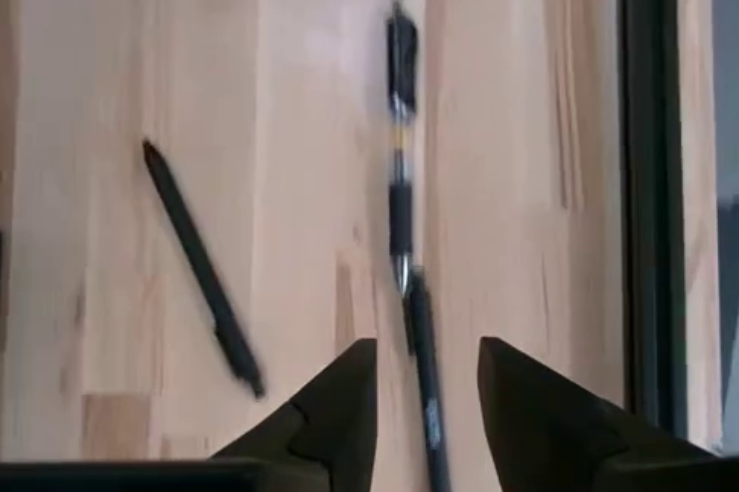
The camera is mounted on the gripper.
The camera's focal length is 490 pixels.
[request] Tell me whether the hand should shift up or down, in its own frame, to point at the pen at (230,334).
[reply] Shift down.
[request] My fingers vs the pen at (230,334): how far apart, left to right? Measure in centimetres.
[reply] 8.9 centimetres to the left, more or less.
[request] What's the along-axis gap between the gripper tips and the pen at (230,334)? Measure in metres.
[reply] Roughly 0.123 metres ahead of the tips.
